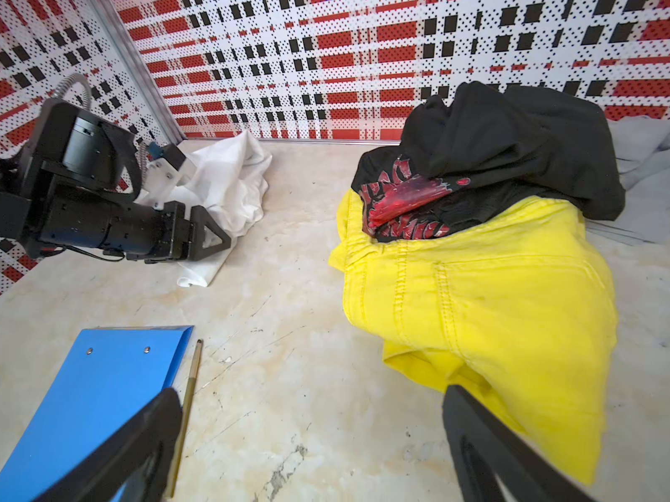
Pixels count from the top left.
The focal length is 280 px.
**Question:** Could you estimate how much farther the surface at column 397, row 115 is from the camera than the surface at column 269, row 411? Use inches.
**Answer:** The surface at column 397, row 115 sits 12.1in further back.

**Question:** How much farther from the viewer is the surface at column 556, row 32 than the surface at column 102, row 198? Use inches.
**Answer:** 6.1in more distance.

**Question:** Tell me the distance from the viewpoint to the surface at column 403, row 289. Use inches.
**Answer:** The camera is 11.1in from the surface at column 403, row 289.

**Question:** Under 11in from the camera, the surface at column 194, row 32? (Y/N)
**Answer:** N

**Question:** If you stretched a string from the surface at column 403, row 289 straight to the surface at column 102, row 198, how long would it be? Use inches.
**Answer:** Around 12.6in, point to point.

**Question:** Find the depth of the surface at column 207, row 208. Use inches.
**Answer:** 15.3in.

